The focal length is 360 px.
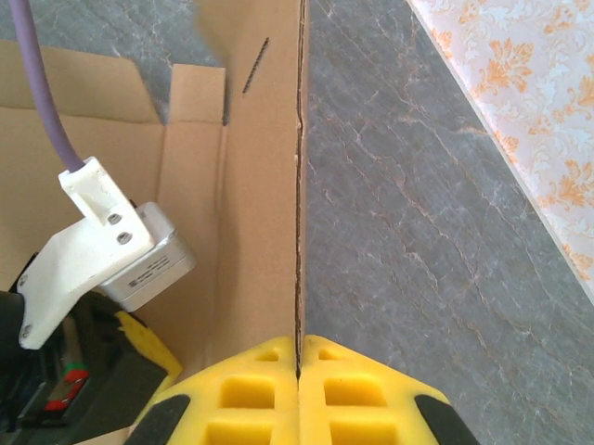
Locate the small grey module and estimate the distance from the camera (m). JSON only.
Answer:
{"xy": [147, 265], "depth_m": 0.163}

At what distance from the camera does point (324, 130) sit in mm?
335

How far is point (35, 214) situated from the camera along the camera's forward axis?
25.4 centimetres

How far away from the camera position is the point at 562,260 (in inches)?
14.22

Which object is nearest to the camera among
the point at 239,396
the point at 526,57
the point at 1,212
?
the point at 239,396

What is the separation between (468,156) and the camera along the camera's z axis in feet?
1.208

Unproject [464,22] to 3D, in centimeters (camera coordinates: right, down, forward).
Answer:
(17.7, -21.3, 38.8)

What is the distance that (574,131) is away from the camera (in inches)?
13.27

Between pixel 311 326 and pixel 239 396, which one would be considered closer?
pixel 239 396

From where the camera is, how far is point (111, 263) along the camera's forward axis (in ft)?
0.508

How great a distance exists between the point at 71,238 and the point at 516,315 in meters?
0.355

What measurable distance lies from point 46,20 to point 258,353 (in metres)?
0.356

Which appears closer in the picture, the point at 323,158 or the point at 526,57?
the point at 323,158

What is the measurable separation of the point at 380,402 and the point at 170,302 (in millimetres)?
219

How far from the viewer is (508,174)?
0.375 metres

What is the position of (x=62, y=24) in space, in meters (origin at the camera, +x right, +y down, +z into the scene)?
(-0.200, -0.164, 0.302)

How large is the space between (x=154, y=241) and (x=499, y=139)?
371mm

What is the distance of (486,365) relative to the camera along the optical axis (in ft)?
1.016

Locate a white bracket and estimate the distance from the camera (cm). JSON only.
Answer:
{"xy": [79, 255], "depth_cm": 16.3}
